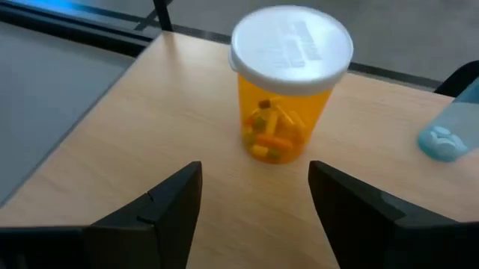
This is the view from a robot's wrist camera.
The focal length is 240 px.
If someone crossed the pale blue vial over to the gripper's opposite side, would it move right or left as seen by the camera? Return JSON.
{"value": "left"}
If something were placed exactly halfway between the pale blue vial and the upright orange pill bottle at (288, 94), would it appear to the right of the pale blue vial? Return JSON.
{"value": "no"}
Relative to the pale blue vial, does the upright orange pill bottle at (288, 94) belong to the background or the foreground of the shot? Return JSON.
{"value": "the foreground"}
